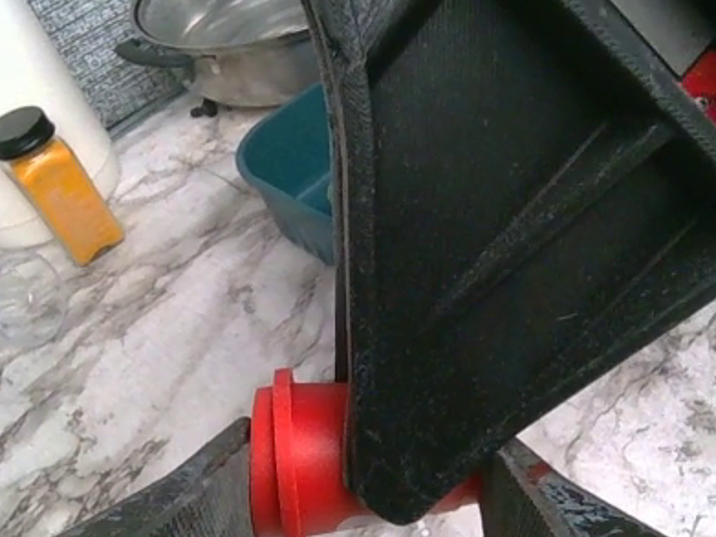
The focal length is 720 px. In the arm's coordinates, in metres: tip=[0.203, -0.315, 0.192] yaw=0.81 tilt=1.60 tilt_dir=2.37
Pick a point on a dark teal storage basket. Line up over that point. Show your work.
Dark teal storage basket: at (282, 154)
Going straight down, the gripper lands at: (348, 435)
Offset right in the picture ≈ -0.089 m
Offset up in the picture ≈ 0.337 m
Picture right, in the arm's axes = (cos(yaw), sin(yaw)) = (cos(0.81), sin(0.81)) = (0.689, 0.724)
Picture up, in the arm's axes = (-sin(yaw), cos(yaw)) = (-0.724, 0.689)
Move = offset right * picture right + offset up * picture up = -0.089 * (0.689, 0.724) + 0.337 * (-0.724, 0.689) = (-0.305, 0.168) m
Goal = tip + move = (0.203, -0.315) + (-0.305, 0.168) = (-0.102, -0.147) m
Length of the move = sqrt((-0.305)^2 + 0.168^2) = 0.348 m
Already lined up (within 0.02 m)? 0.348 >= 0.02, so no
